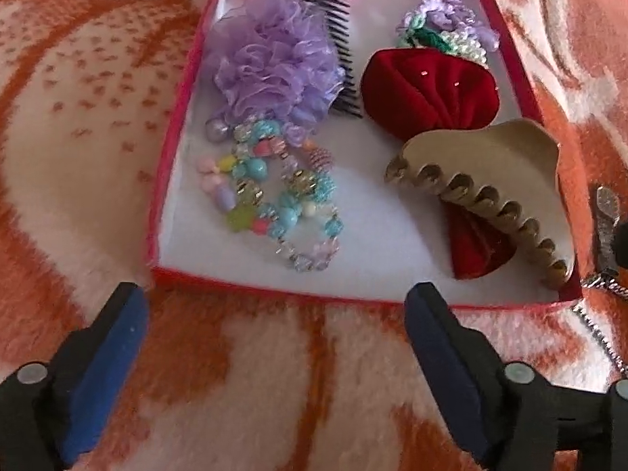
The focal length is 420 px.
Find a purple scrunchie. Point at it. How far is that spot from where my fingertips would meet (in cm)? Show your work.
Where the fingertips would meet: pixel (273, 286), depth: about 13.1 cm
Purple scrunchie: pixel (270, 54), depth: about 19.7 cm
Forward = object depth - fingertip depth = 19.7 - 13.1 = 6.6 cm
Right of the fingertips: about -0.2 cm
Down from the fingertips: about -9.5 cm
Total distance = sqrt(forward^2 + right^2 + down^2) = sqrt(6.6^2 + (-0.2)^2 + (-9.5)^2) = 11.6 cm
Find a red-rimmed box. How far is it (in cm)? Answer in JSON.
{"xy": [394, 241], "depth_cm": 19.5}
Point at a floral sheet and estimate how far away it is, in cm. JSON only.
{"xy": [274, 463], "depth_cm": 13.2}
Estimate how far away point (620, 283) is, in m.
0.221
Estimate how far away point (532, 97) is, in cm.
23.3
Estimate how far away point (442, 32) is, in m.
0.266
